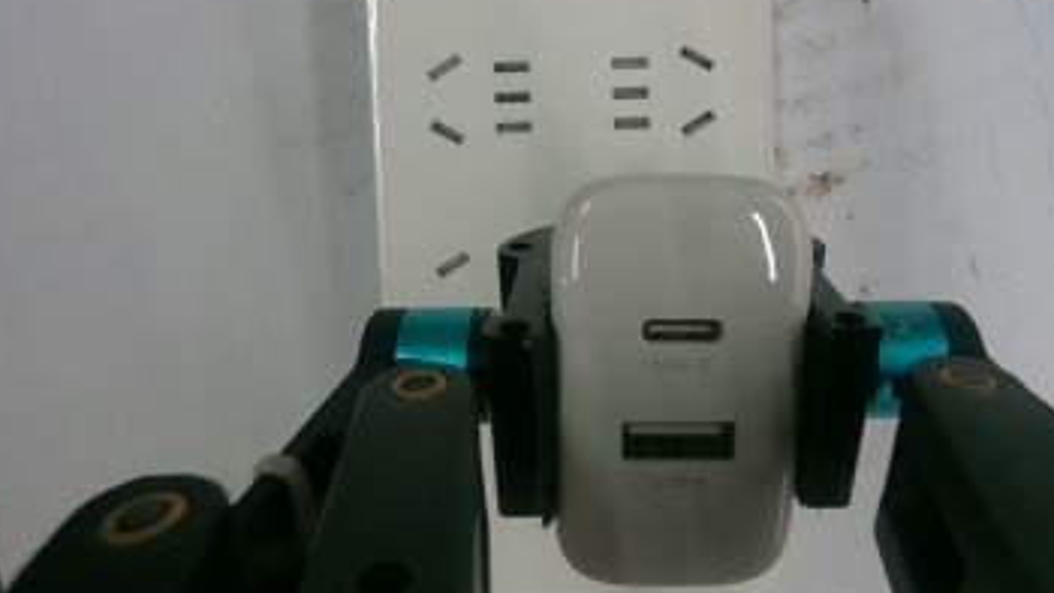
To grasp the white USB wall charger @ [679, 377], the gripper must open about 34 millimeters.
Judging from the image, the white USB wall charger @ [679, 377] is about 60 millimeters long.
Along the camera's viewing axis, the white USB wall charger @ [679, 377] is 92 millimeters out.
